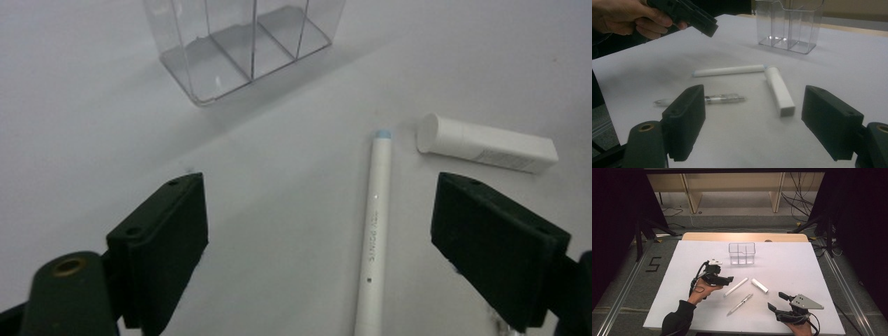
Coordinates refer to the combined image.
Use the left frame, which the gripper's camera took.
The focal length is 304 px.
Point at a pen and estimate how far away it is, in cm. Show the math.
Location: (373, 231)
Opposite edges: (364, 232), (386, 235)
Apparent size = sqrt((386 - 364)^2 + (235 - 232)^2) = 22 px
Actual size: about 1.2 cm
Distance = focal length * actual size / apparent size = 304 * 1.2 / 22 = 16.6 cm
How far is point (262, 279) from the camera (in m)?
0.16
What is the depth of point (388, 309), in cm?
16.0
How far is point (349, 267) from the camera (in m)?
0.17
